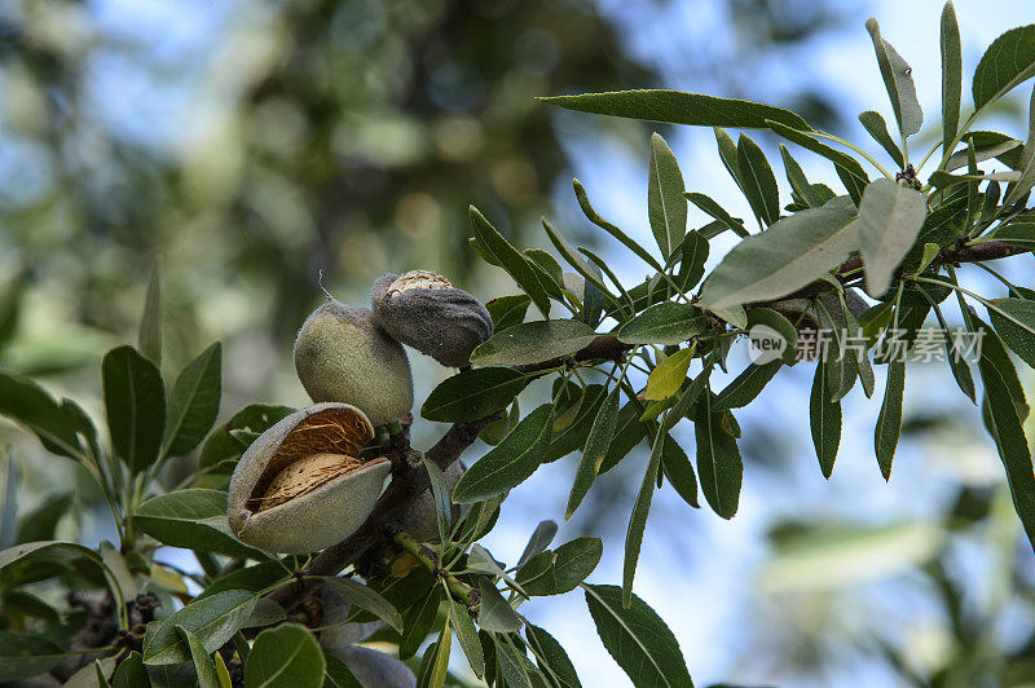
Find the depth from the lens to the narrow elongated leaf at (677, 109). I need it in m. 0.331 meters
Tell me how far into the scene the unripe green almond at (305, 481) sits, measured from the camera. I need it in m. 0.335 meters
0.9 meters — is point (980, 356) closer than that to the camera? Yes
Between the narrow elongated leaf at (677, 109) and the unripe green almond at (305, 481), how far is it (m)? 0.123 meters
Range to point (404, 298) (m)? 0.352 meters
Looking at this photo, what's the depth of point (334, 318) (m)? 0.359 meters
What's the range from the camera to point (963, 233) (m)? 0.338 meters
